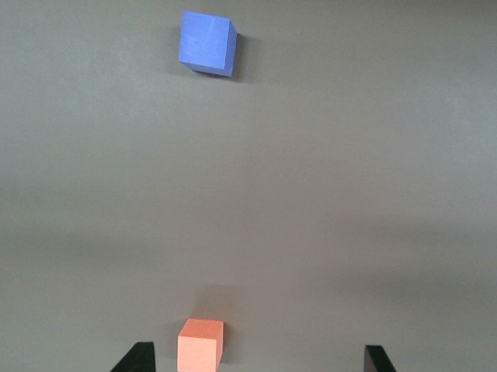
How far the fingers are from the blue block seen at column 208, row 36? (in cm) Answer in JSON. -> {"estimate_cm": 41.7}
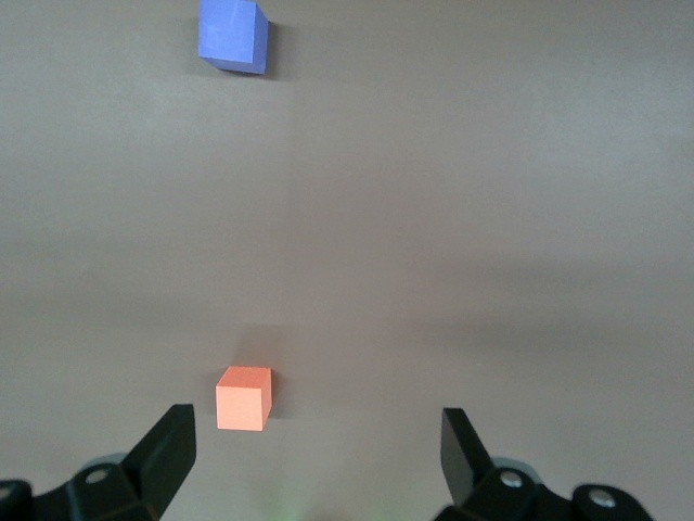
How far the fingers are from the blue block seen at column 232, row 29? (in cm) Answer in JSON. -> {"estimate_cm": 43.0}
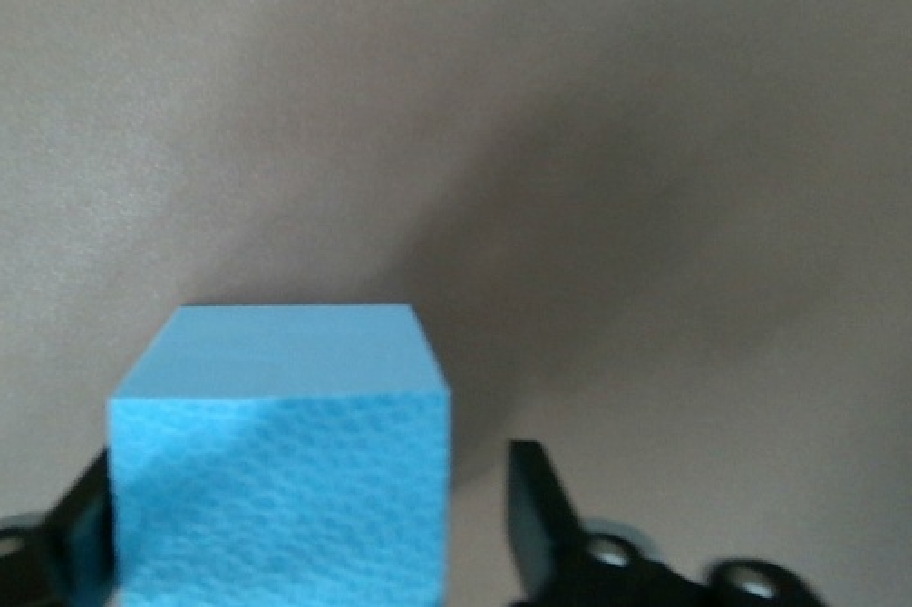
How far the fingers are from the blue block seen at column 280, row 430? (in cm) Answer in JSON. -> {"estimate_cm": 4.8}
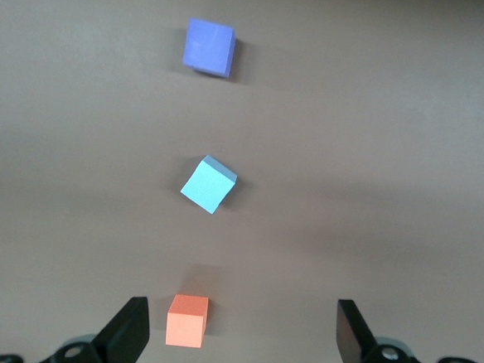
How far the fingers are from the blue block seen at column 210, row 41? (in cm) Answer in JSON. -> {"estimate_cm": 38.3}
